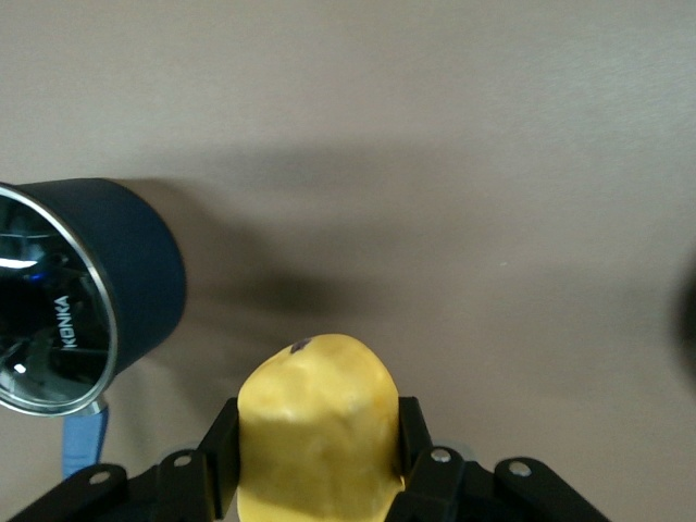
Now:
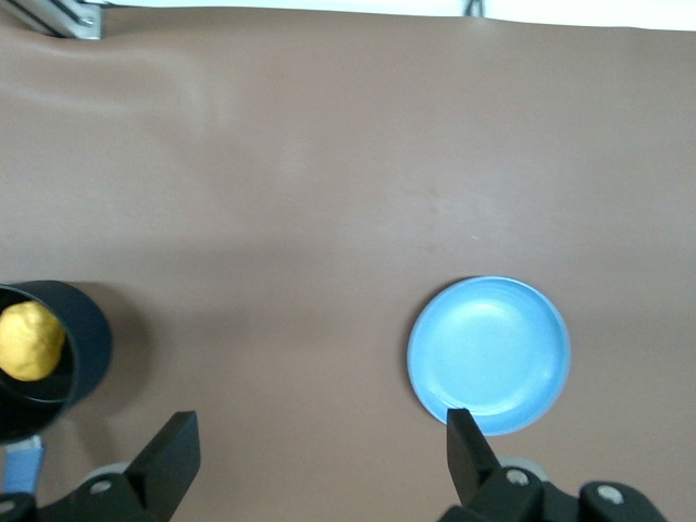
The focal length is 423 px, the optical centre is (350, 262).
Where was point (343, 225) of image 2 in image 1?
[568, 39]
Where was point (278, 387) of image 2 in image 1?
[427, 351]
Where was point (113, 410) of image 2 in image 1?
[191, 363]
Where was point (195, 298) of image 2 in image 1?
[286, 202]
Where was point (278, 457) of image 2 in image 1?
hidden
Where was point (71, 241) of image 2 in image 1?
[102, 117]
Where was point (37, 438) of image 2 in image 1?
[95, 402]
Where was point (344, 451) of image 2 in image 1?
hidden
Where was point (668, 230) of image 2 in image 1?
out of view
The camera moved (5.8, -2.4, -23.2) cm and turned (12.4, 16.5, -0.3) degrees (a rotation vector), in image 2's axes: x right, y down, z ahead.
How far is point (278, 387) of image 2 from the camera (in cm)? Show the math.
In image 1: (427, 351)
Lens distortion: small
Without the rotation = (427, 351) rotated by (-12.4, -16.5, 0.3) degrees = (304, 452)
Shift in y = 452 - 387 = 65 px
Pixels from centre = 452 - 262 = 190 px
Depth = (focal length * move down - pixels from centre * move ahead) / shift = (423 * (-2.4) - 190 * (-23.2)) / 65 = (-1015.2 - (-4408)) / 65 = 3392.8 / 65 = 52.2 cm
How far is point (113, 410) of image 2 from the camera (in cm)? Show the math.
In image 1: (191, 363)
Lens distortion: small
Without the rotation = (191, 363) rotated by (-12.4, -16.5, 0.3) degrees = (4, 496)
Shift in x = 4 - 113 = -109 px
Pixels from centre = 4 - 350 = -346 px
Depth = (focal length * move right - pixels from centre * move ahead) / shift = (423 * 5.8 - (-346) * (-23.2)) / (-109) = (2453.4 - 8027.2) / (-109) = -5573.8 / (-109) = 51.1 cm
